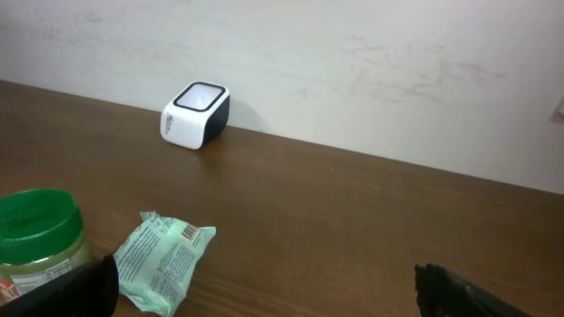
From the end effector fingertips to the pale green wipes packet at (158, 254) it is 8.1 in.
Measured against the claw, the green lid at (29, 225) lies left.
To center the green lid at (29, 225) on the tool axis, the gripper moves 6.3 in left and 2.0 in down.
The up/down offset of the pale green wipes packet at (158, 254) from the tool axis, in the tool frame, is 4.5 in down.
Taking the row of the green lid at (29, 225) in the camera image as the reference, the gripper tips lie below it.
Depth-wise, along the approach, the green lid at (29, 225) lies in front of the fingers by 3.9 in.
